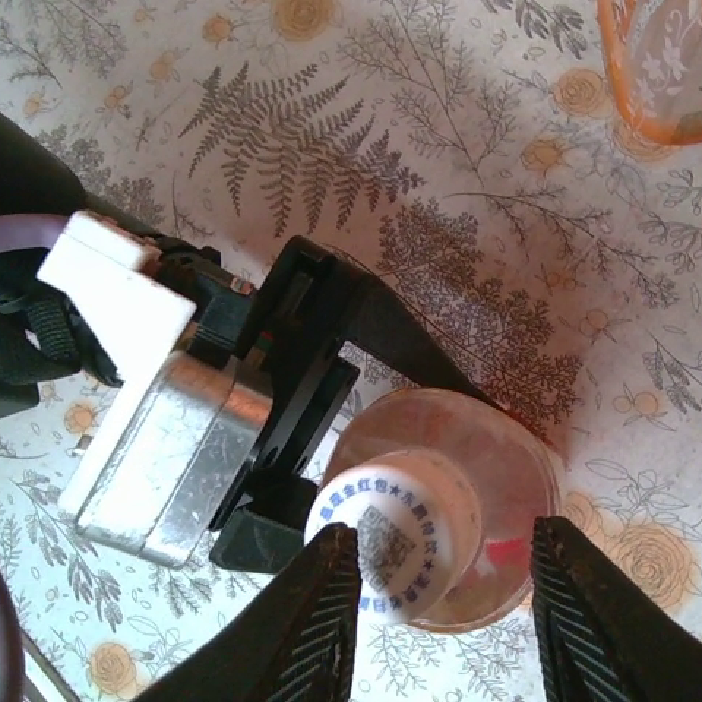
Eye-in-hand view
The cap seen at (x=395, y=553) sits 10 millimeters from the gripper's fingertips.
